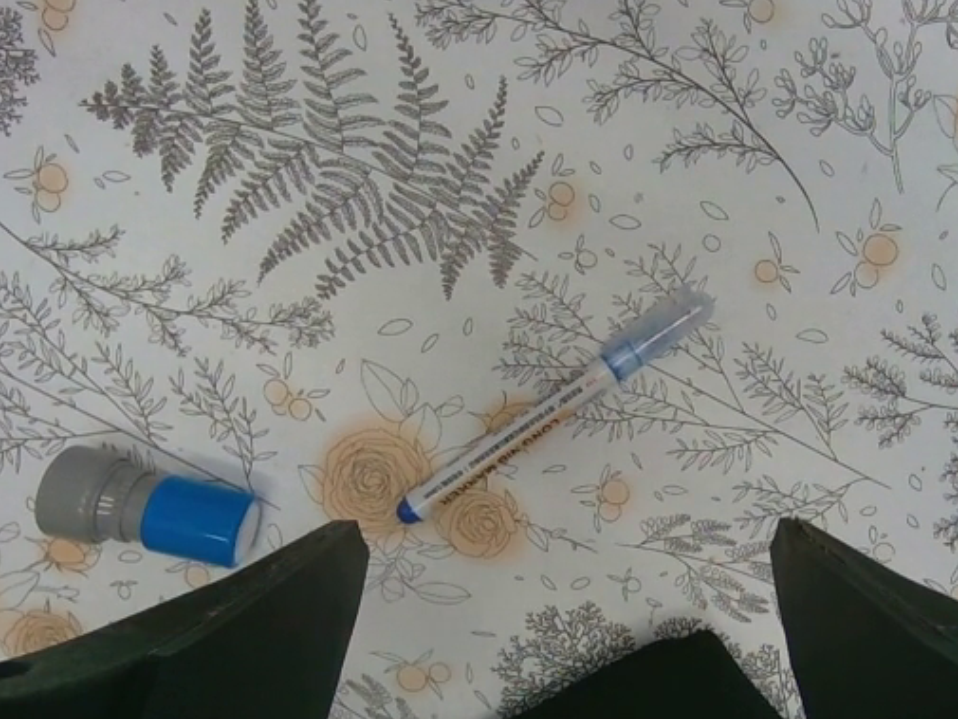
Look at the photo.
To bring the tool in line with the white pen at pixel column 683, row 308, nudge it right.
